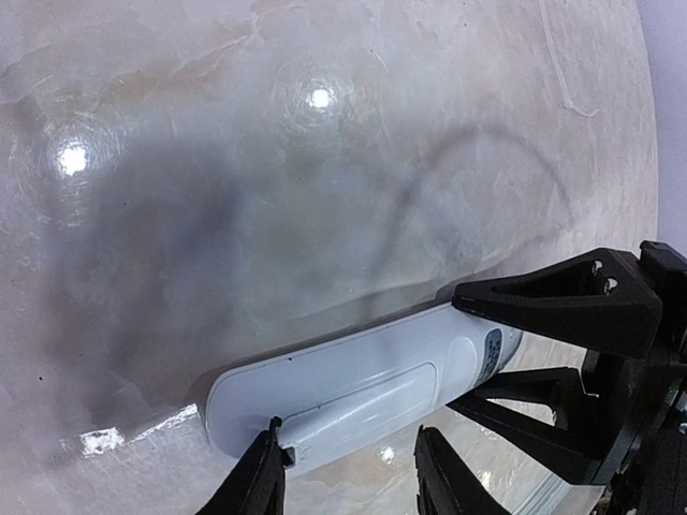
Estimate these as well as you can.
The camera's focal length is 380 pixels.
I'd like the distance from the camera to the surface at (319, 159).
11.6 centimeters.

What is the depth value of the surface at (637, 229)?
34.9 centimeters.

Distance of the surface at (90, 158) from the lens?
7.9 centimeters.

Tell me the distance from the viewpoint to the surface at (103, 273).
8.6 centimeters.

